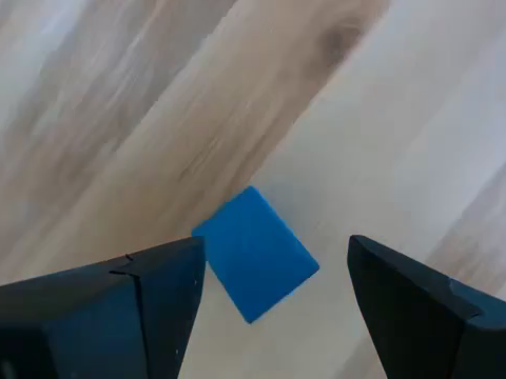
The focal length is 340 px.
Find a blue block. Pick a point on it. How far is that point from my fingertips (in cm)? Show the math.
Where the fingertips would meet: at (277, 252), depth ≈ 11.0 cm
Blue block: at (261, 262), depth ≈ 11.7 cm
Forward = object depth − fingertip depth = 11.7 − 11.0 = 0.7 cm
Right of the fingertips ≈ -0.5 cm
Down from the fingertips ≈ 0.5 cm
Total distance = √(forward² + right² + down²) = √(0.7² + (-0.5)² + 0.5²) = 1.0 cm
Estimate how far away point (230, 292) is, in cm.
11.7
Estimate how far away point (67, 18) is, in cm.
10.9
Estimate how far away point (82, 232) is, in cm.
12.2
